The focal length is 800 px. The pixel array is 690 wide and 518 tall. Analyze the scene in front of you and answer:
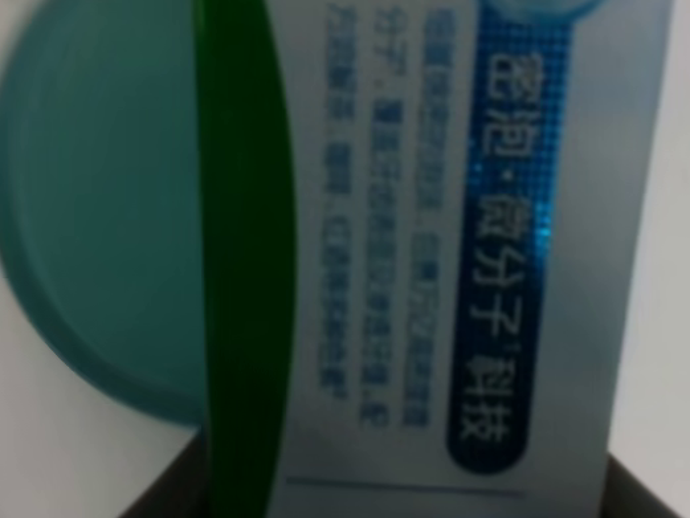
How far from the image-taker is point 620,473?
4.43 inches

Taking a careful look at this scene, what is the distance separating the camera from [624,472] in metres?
0.11

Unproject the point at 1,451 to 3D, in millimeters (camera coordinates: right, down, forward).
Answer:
(-147, 82, 349)

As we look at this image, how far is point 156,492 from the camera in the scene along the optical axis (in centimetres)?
10.9

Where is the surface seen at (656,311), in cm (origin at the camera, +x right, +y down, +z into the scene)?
(13.5, 2.3, 34.4)

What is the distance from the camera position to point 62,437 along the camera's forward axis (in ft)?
1.13

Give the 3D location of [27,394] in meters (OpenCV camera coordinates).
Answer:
(-0.134, 0.057, 0.343)

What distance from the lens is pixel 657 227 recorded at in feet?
1.14

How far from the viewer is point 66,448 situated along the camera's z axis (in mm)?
345

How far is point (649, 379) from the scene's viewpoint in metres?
0.34

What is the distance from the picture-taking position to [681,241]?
0.35m

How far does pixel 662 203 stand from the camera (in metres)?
0.35
